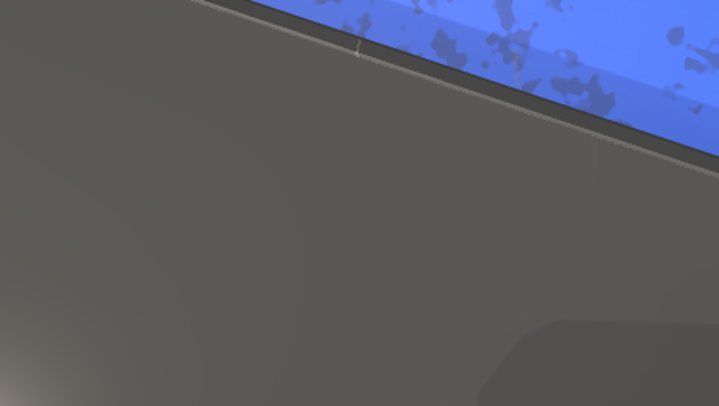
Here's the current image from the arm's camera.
From the lens, the phone located at column 363, row 285 is about 4.6 inches away.
The surface at column 587, row 405 sits 4.4 inches from the camera.
Measured from the camera, the surface at column 109, row 31 is 4.6 inches away.
The surface at column 293, row 283 is at a depth of 4.6 inches.
Looking through the camera, the surface at column 464, row 215 is about 4.4 inches away.
The real-world distance between the phone located at column 363, row 285 and the surface at column 587, row 405 is approximately 1.3 inches.
The surface at column 133, row 360 and the surface at column 109, row 31 sit about 1.8 inches from each other.
